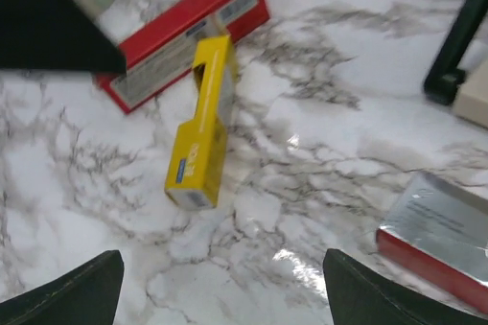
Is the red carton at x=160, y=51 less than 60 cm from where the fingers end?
yes
